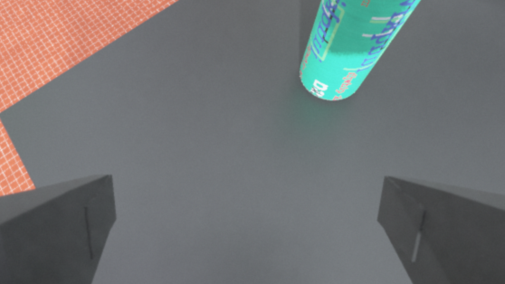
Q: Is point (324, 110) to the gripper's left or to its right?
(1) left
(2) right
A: (2)
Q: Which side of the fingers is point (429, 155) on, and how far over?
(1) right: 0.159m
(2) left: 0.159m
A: (1)
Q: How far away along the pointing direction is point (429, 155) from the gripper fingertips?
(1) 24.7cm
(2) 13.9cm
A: (2)
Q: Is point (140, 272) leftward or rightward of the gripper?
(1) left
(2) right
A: (1)
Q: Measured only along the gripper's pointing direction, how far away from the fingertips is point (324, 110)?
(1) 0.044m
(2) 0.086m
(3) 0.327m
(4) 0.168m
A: (4)
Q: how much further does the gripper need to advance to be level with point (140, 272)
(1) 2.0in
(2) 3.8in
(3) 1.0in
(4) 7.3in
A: (2)
